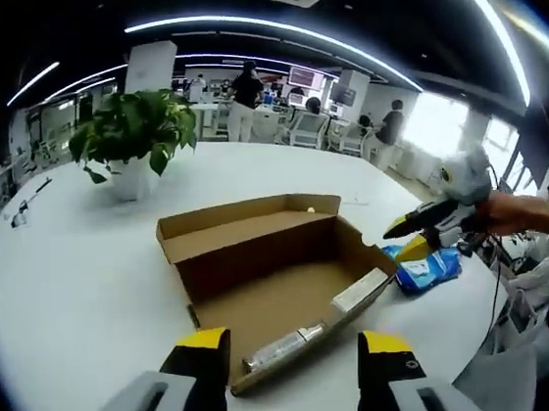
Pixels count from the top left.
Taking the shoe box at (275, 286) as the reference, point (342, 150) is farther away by 2.735m.
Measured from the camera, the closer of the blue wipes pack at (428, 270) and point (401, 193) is the blue wipes pack at (428, 270).
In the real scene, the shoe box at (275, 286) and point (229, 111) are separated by 2.781m, point to point.
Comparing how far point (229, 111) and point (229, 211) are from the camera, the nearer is point (229, 211).
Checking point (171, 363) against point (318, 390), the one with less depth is point (171, 363).
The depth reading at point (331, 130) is 3.320m.
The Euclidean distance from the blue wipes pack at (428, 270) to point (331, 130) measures 3.361m.
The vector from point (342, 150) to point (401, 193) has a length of 2.385m.
